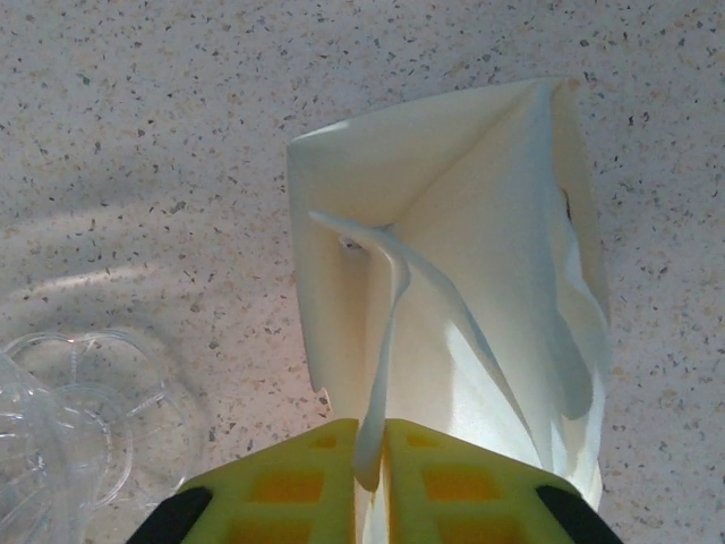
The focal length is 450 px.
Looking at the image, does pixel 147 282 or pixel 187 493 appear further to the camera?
pixel 147 282

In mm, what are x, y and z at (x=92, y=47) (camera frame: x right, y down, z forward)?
(-123, -104, 199)

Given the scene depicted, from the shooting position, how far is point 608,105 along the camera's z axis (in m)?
0.187

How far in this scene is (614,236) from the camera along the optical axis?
18.1cm

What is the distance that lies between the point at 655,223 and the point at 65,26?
273 millimetres

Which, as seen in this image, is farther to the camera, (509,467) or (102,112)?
(102,112)

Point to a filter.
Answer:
(391, 329)

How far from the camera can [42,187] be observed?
19.3 cm

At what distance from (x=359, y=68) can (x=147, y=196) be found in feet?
0.353

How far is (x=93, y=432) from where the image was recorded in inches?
7.15

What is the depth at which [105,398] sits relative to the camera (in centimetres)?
18.3

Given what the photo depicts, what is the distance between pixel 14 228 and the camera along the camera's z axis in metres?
0.192

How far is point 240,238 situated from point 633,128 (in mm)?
172

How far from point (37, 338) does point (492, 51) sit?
0.757 feet

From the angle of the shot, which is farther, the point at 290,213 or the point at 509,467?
the point at 290,213

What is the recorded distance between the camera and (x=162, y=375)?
7.20 inches

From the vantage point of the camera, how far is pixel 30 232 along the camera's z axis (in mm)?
191

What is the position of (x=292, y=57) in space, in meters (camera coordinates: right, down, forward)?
(-0.031, -0.097, 0.195)
